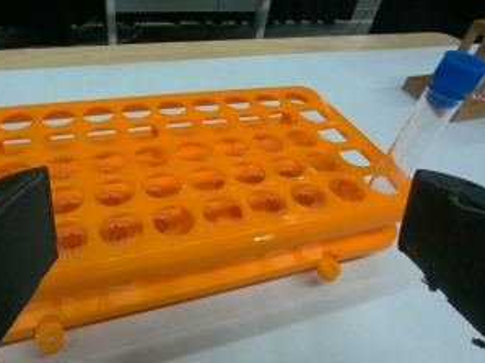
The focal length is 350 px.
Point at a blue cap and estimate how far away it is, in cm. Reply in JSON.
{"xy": [461, 72], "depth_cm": 13.6}
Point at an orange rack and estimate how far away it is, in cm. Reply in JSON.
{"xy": [214, 197], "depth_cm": 16.5}
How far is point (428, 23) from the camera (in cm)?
124.5
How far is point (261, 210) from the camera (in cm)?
16.5
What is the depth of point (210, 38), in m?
2.048
